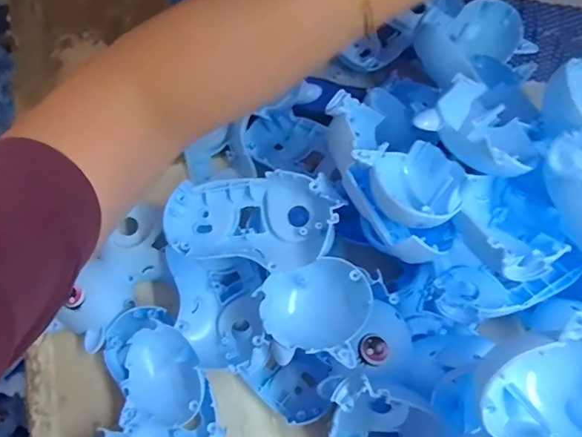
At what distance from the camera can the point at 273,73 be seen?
0.284 m

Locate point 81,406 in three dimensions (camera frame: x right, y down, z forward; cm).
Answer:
(-17.0, 15.2, 37.9)

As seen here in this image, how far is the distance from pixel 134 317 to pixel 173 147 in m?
0.158

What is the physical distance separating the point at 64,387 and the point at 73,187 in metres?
0.237

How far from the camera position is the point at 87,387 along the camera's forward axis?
15.11 inches

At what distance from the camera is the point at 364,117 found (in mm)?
353

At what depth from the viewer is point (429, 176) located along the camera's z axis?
33.6 centimetres

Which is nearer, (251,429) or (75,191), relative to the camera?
(75,191)

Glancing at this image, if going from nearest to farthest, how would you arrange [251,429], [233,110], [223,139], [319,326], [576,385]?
[576,385], [233,110], [319,326], [251,429], [223,139]

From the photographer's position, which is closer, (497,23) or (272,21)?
(272,21)

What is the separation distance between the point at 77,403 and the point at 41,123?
0.246 m

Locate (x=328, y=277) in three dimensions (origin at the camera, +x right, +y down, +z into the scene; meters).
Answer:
(0.026, 0.041, 0.339)

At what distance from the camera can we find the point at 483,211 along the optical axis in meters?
0.334

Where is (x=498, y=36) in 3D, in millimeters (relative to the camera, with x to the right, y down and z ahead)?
(183, -161, 440)

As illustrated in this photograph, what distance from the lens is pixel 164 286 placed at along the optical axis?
406 millimetres

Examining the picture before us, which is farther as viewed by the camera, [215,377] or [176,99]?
[215,377]

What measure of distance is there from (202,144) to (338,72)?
13.8 centimetres

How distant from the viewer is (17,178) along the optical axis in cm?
20.8

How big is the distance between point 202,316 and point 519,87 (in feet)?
0.993

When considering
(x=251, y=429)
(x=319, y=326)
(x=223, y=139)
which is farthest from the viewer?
(x=223, y=139)

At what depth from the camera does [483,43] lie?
44.1 cm

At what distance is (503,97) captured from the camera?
39.2cm

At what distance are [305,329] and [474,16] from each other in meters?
0.317
